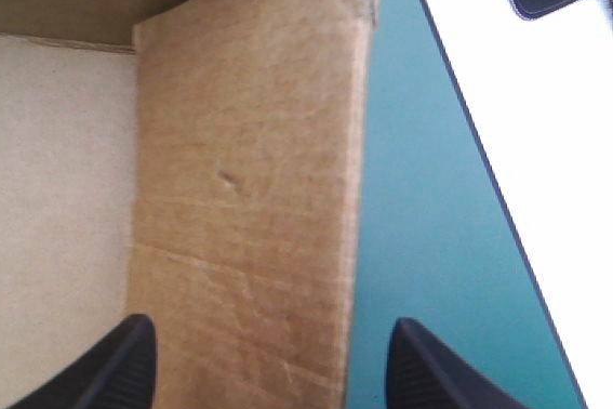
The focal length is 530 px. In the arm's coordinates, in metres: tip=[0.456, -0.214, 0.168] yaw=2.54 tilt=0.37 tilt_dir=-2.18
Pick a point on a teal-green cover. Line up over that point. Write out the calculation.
Teal-green cover: pixel (441, 263)
Spot straight below the gripper: (267, 295)
Error right in the image ~ 0.070 m
Error up in the image ~ 0.014 m
Image right, in the arm's axes = (cos(yaw), sin(yaw)) = (cos(2.54), sin(2.54)) = (-0.824, 0.566)
Image up, in the arm's axes = (-sin(yaw), cos(yaw)) = (-0.566, -0.824)
Move = error right * image right + error up * image up = 0.070 * (-0.824, 0.566) + 0.014 * (-0.566, -0.824) = (-0.066, 0.028) m
Goal = tip + move = (0.456, -0.214) + (-0.066, 0.028) = (0.390, -0.186) m
Distance to move = sqrt((-0.066)**2 + 0.028**2) = 0.072 m
Already lined up (within 0.02 m)? 0.072 >= 0.02, so no
